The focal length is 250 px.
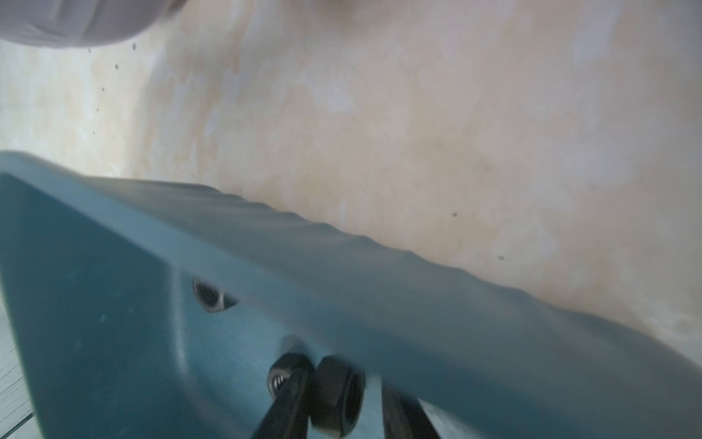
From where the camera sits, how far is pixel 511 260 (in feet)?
0.246

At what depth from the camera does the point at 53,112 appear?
203mm

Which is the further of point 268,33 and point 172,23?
point 172,23

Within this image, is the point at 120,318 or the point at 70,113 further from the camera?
the point at 70,113

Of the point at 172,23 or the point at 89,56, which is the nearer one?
the point at 172,23

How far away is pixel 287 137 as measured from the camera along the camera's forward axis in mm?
103

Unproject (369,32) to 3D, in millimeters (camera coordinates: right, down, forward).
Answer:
(8, -62, 81)

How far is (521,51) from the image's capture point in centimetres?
6.5

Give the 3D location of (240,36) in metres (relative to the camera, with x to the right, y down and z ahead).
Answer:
(-0.045, -0.079, 0.105)

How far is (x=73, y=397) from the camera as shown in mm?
116

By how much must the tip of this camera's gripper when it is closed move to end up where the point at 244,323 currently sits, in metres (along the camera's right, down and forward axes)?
(-0.056, -0.005, 0.040)

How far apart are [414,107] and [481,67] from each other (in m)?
0.020

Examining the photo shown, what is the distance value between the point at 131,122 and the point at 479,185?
202 millimetres

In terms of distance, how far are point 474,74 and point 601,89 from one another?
0.096 feet

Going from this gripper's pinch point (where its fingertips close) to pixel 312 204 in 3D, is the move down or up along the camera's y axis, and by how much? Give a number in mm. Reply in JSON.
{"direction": "up", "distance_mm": 62}

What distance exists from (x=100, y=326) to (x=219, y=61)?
0.426ft

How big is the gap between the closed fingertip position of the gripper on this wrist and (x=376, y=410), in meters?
0.027

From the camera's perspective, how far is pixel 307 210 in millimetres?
106

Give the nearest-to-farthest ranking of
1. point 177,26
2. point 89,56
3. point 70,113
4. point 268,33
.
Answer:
point 268,33
point 177,26
point 89,56
point 70,113

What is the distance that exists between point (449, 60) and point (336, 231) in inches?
2.49

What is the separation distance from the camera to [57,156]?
0.216m

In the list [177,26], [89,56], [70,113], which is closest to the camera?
[177,26]

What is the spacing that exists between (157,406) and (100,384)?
3.3cm

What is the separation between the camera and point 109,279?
11.6cm

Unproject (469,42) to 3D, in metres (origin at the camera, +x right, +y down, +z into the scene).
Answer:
(0.035, -0.051, 0.070)

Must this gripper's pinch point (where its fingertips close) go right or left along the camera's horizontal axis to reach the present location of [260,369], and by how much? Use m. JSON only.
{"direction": "left", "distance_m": 0.048}

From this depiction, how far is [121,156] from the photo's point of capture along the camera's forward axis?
6.67 inches
